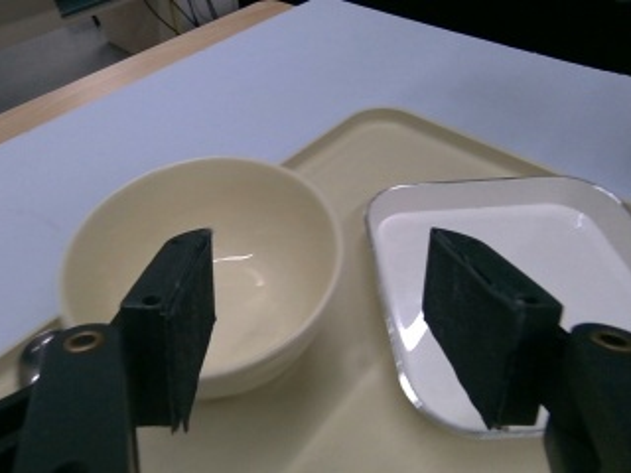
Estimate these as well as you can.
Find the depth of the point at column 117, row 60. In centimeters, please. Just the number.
170.8

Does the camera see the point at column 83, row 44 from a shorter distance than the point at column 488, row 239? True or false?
false

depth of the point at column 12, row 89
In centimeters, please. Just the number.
154.7

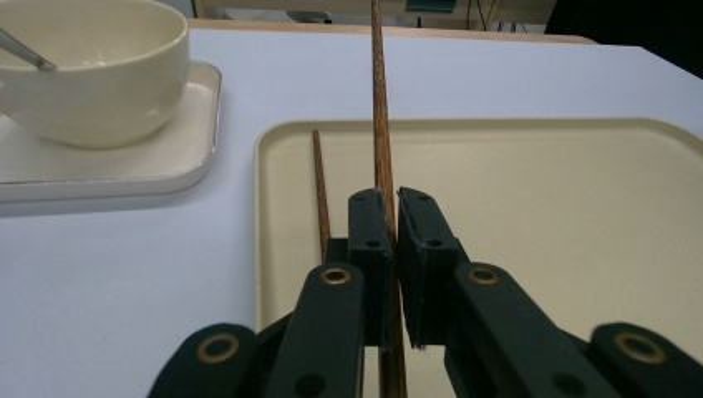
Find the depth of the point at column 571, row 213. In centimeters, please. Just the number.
23.9

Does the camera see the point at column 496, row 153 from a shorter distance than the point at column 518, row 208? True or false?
false

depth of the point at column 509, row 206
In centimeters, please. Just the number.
23.7

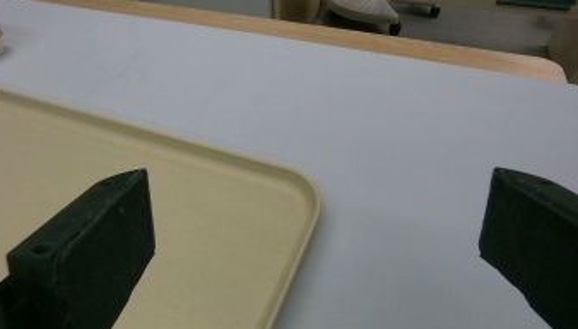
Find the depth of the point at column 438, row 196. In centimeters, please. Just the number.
25.3

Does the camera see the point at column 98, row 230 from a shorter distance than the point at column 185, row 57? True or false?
true

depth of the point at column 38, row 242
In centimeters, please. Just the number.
6.0

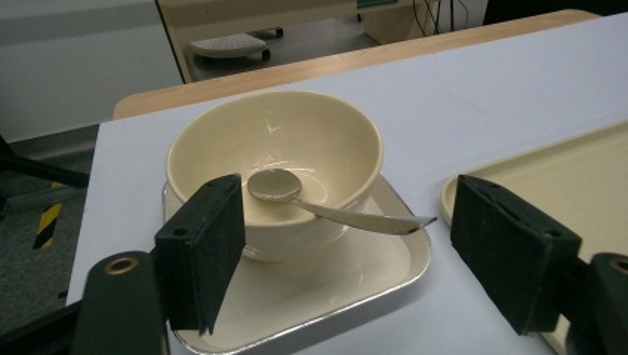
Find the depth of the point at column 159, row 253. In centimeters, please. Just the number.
6.7

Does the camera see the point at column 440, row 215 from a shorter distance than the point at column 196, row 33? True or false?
true

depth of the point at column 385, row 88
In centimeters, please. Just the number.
35.9

